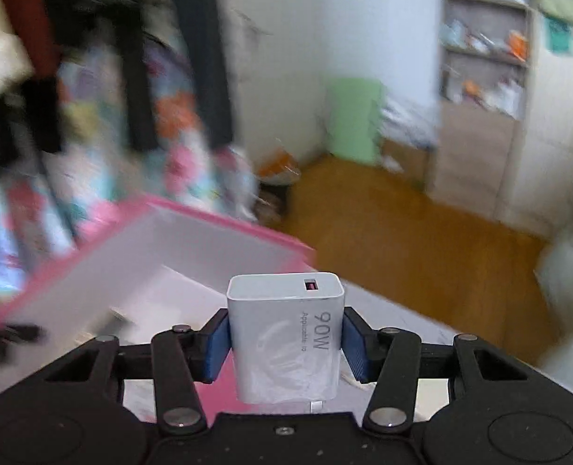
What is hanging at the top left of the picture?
Dark clothes
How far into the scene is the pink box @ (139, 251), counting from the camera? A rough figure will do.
0.4 metres.
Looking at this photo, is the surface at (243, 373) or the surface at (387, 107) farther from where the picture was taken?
The surface at (387, 107).
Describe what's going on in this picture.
A black gripper with blue pads is holding up a small white block over a pale surface, next to an open box with pink edges. Behind it is a blurry room with a brown floor, dark clothes hanging in front of a colorful patterned fabric, and shelves holding various items.
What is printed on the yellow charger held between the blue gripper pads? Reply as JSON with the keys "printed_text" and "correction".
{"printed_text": "90W", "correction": "The charger is white, not yellow."}
